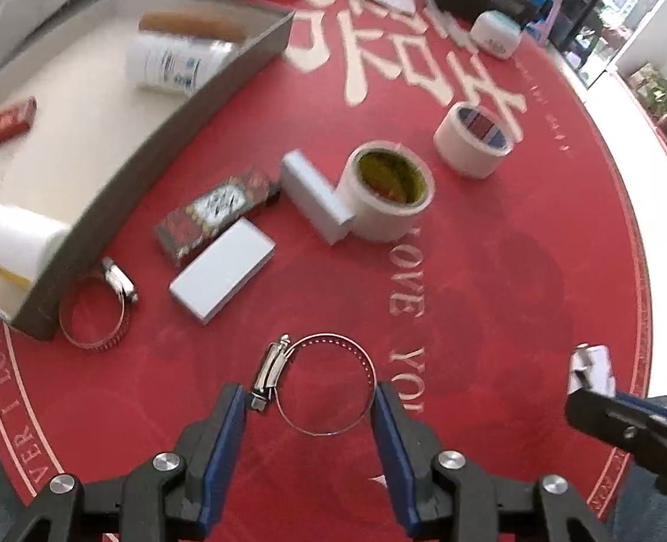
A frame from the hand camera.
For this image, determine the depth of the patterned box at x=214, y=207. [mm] About 174 mm.
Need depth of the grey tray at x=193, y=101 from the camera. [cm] About 17.9 cm.
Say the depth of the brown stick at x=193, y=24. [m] About 0.195 m.
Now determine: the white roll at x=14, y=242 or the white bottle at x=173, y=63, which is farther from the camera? The white bottle.
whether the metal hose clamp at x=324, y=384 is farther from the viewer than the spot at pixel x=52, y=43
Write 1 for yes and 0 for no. 0
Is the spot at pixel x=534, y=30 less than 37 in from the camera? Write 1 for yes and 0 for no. 0
